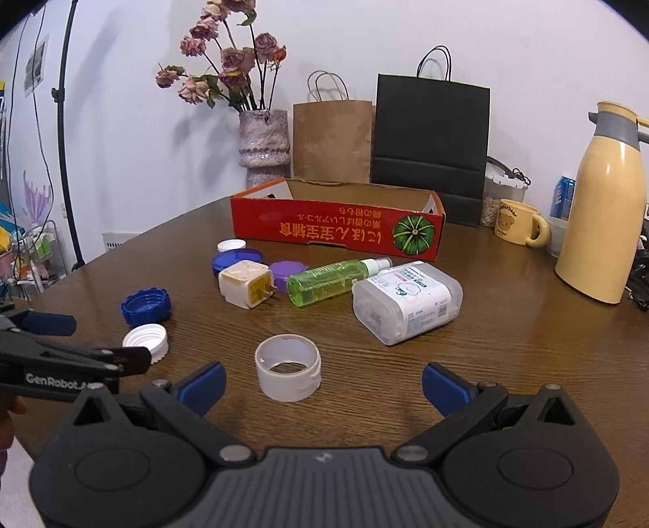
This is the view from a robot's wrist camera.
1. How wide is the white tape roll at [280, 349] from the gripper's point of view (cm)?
About 4.2 centimeters.
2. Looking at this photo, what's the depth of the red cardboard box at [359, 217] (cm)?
About 41.2 centimeters.
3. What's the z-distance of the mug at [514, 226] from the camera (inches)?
About 20.3 inches.
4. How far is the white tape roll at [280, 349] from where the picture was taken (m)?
About 0.218 meters.
